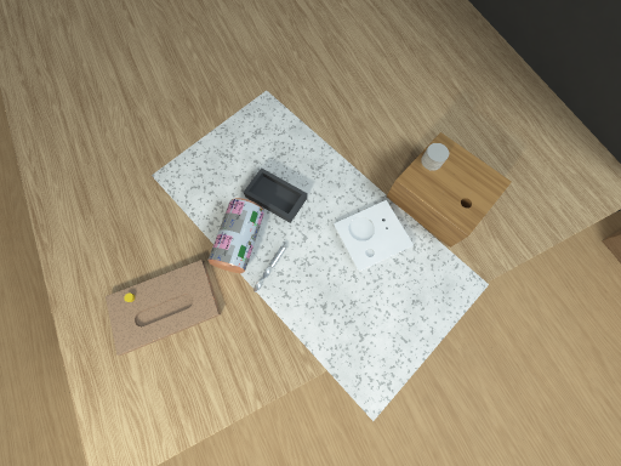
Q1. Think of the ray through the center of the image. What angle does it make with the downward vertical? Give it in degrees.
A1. about 18°

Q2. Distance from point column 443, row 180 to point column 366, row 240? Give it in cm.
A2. about 17.2 cm

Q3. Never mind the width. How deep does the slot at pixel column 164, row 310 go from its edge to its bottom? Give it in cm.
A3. about 0.7 cm

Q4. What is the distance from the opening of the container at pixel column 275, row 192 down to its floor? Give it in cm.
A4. about 1.6 cm

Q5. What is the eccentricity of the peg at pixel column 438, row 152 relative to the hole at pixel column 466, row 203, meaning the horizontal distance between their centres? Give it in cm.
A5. about 9.6 cm

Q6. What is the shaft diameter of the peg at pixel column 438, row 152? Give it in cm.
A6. about 3.8 cm

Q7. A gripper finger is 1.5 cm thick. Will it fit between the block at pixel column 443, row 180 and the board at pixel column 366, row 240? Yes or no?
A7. no

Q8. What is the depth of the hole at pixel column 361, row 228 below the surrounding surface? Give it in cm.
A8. about 0.5 cm

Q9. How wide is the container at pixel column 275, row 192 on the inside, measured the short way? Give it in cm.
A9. about 4.7 cm

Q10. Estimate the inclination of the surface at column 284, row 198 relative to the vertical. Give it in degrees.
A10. about 89°

